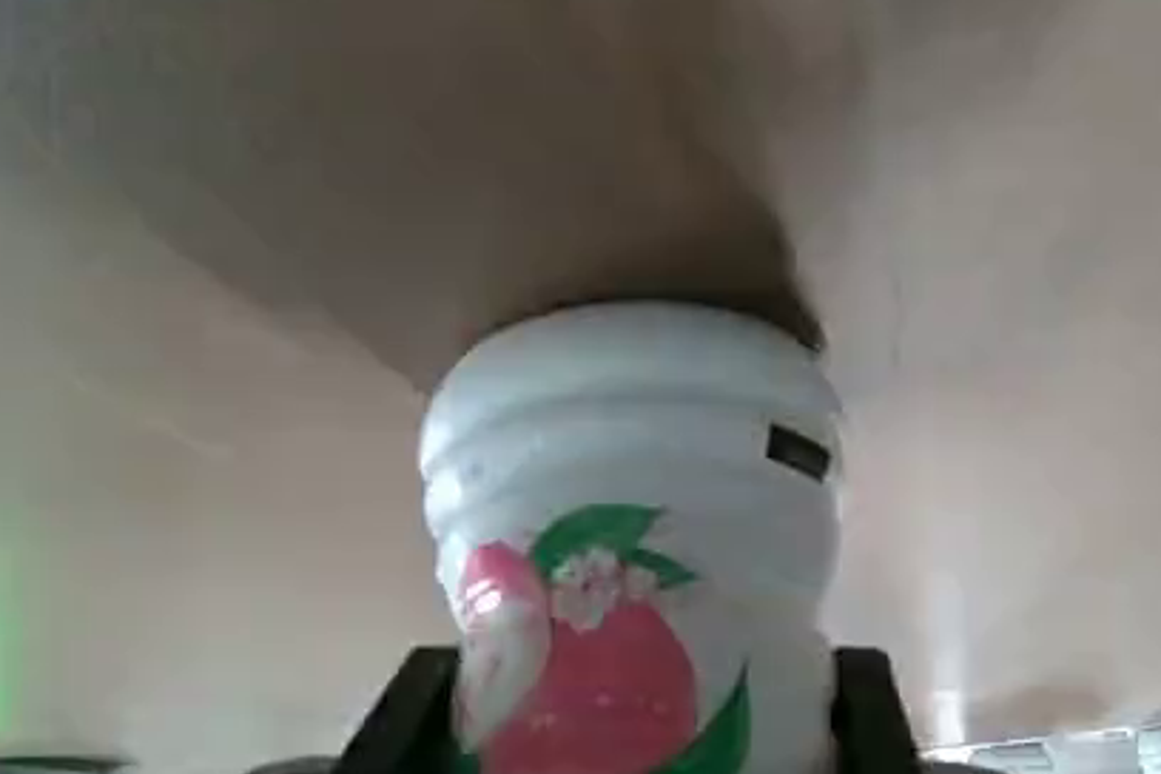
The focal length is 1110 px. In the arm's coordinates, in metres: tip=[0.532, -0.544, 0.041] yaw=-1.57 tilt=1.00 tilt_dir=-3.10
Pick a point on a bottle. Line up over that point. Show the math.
Bottle: at (627, 456)
Where the gripper would land: (641, 389)
Gap right in the image: about 0.000 m
Gap up in the image: about 0.035 m, after correcting for the viewing angle (in raw pixels, the point is below the landing spot)
Image right, in the arm's axes = (cos(yaw), sin(yaw)) = (cos(-1.57), sin(-1.57)) = (0.001, -1.000)
Image up, in the arm's axes = (-sin(yaw), cos(yaw)) = (1.000, 0.001)
Move = gap right * image right + gap up * image up = 0.000 * (0.001, -1.000) + 0.035 * (1.000, 0.001) = (0.035, 0.000) m
Target = tip + move = (0.532, -0.544) + (0.035, 0.000) = (0.567, -0.544) m
Distance to move = sqrt(0.035^2 + 0.000^2) = 0.035 m
Lined up before the move (within 0.02 m)? 0.035 >= 0.02, so no
